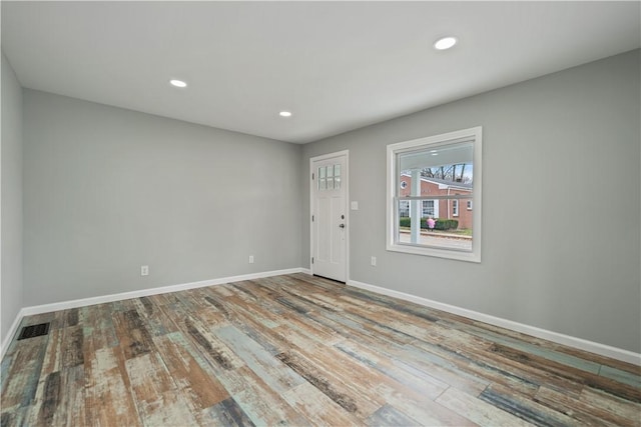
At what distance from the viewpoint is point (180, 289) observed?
4082 millimetres

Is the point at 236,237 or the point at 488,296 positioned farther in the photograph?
the point at 236,237

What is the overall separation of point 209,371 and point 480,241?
112 inches

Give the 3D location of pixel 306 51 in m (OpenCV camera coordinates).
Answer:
(-0.11, -1.31, 2.28)

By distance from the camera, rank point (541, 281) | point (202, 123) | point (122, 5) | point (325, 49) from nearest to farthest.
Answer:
point (122, 5) → point (325, 49) → point (541, 281) → point (202, 123)

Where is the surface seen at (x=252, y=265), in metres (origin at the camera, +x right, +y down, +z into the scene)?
(-1.16, 0.89, 4.86)

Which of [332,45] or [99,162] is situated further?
[99,162]

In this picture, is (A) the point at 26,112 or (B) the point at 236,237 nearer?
(A) the point at 26,112

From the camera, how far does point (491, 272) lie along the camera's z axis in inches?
117

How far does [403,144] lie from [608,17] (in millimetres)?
2104

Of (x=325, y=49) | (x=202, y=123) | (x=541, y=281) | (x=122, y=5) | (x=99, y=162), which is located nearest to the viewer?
(x=122, y=5)

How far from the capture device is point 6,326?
244 cm

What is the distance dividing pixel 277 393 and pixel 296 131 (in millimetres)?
3705

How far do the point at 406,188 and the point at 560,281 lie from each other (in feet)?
6.30

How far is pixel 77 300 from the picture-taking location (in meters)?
3.37

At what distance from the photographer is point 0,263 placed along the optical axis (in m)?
2.25

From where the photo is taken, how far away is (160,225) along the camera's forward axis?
13.0 feet

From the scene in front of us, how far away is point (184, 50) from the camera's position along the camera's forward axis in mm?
2285

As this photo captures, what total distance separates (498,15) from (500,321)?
107 inches

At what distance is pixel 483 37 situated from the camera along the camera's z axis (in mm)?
2066

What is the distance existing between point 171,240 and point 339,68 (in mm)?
3213

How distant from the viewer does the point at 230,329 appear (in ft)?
9.19

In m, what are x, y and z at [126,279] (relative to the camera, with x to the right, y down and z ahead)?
(-2.53, 0.86, 3.69)
